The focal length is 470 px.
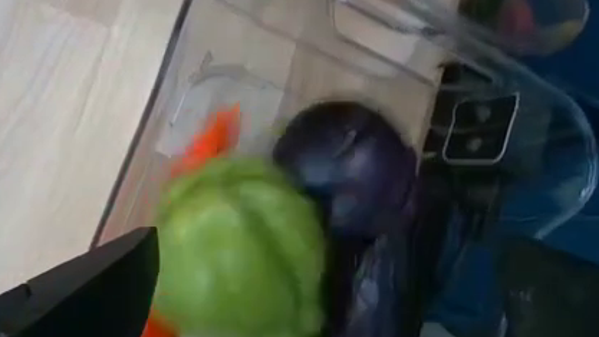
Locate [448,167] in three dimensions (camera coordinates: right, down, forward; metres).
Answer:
(0.084, -0.001, 0.271)

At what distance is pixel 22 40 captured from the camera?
0.685 feet

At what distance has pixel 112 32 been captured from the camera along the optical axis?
0.735 ft

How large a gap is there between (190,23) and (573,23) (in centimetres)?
17.3

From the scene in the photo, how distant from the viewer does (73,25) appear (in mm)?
217

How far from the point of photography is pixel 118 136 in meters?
0.226

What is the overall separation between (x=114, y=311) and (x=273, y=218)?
106 millimetres

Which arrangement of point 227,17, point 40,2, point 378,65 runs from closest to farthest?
point 40,2 → point 227,17 → point 378,65

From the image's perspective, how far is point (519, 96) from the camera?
0.250 metres

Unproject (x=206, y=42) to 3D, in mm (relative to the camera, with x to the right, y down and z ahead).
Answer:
(-49, -66, 242)

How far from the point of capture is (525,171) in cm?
24.1

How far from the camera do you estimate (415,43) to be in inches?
11.47

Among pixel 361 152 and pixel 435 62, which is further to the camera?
pixel 435 62

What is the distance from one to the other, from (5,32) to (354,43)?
183 mm

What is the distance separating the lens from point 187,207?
17.6cm

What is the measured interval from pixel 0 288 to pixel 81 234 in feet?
0.141

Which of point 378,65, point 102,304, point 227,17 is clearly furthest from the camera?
point 378,65

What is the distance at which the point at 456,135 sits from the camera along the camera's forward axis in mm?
274

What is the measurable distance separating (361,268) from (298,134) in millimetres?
69

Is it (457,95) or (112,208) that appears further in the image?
(457,95)

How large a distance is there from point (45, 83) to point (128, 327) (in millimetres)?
168

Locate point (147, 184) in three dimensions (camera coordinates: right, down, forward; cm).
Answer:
(-7.7, 0.8, 23.1)

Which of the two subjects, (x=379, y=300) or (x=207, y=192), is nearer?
(x=207, y=192)
